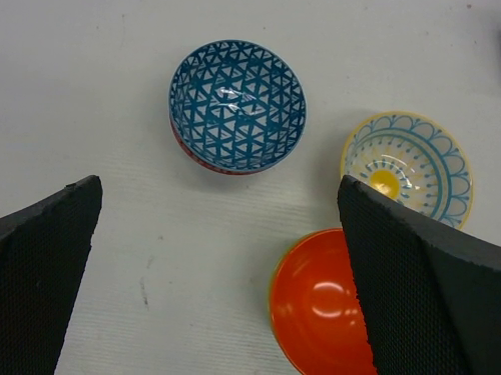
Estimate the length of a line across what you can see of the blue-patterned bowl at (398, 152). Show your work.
Actual size ≈ 11.6 cm
Edges: (354, 131), (472, 190)
Size in pixels = √((472 − 354)² + (190 − 131)²) = 132 px
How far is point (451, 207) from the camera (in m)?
0.35
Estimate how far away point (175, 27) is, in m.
0.41
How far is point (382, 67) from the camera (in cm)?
42.6
